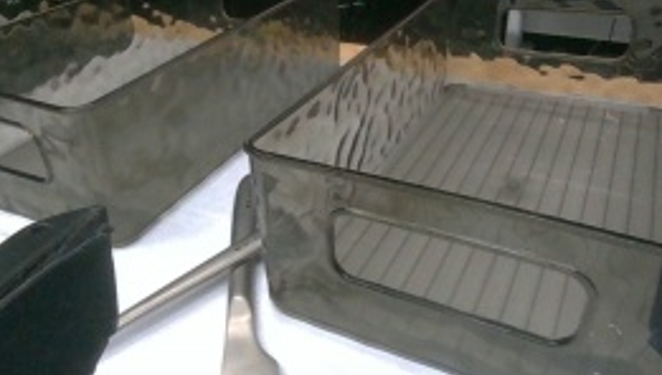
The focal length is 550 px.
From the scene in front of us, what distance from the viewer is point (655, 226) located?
266 mm

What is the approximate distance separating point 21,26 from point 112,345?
0.803 feet

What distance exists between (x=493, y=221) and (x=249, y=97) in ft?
0.718

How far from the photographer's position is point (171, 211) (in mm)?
298

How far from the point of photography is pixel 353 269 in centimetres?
25.0

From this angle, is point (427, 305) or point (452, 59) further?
point (452, 59)

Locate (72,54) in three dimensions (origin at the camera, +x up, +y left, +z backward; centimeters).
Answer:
(9.6, 18.6, -39.4)

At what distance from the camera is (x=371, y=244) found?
0.264m

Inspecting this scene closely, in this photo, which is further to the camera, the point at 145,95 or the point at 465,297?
the point at 145,95

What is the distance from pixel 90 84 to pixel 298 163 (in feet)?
0.975

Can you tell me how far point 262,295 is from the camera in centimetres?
23.9

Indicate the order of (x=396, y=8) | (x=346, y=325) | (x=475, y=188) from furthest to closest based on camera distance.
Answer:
(x=396, y=8)
(x=475, y=188)
(x=346, y=325)

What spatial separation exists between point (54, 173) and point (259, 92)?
13.7 cm

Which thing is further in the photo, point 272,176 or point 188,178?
point 188,178

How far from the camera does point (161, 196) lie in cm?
28.8

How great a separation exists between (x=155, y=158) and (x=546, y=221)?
19.6 centimetres

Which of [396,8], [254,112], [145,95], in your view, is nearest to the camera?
[145,95]

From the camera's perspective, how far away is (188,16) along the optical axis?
1.612 feet

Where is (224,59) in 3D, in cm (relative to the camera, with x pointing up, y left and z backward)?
(7.2, 6.0, -30.9)

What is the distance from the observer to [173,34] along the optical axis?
482 mm

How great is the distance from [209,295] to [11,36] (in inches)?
9.28

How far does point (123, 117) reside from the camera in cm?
25.0

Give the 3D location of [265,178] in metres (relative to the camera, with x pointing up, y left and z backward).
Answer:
(0.003, 0.023, -0.190)
